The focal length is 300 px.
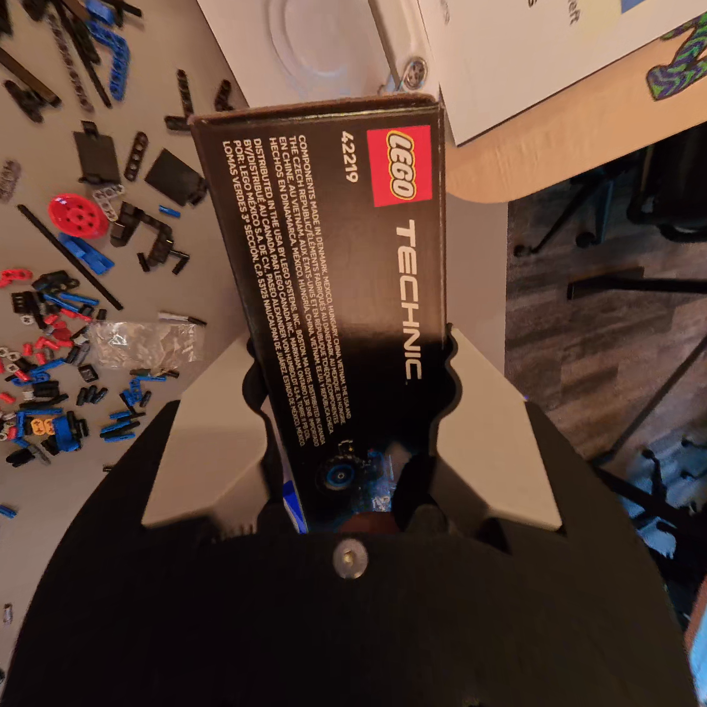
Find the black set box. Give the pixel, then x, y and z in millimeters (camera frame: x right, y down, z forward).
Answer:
[328, 244], at (-8, -34, 93)

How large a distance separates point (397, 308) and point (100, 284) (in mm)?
284

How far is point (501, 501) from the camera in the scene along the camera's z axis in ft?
0.203

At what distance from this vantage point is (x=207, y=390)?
0.090 m

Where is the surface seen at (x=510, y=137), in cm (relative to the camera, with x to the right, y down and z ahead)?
(8.2, -11.2, 15.4)

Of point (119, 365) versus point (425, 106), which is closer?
point (425, 106)

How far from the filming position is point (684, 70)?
125 mm

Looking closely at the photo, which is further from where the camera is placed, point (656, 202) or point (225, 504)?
point (656, 202)

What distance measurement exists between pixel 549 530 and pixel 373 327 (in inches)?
2.81

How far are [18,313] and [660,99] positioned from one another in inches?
17.13

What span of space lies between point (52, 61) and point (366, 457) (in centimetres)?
35.4

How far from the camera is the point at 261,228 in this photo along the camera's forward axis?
0.291 feet

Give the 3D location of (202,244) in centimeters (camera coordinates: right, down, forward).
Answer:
(-14.2, -10.3, 27.9)

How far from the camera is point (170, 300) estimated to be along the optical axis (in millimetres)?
282

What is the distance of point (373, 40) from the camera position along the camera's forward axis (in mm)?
279

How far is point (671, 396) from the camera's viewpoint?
2.142m

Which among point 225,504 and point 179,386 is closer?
point 225,504

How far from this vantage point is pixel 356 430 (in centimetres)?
11.7
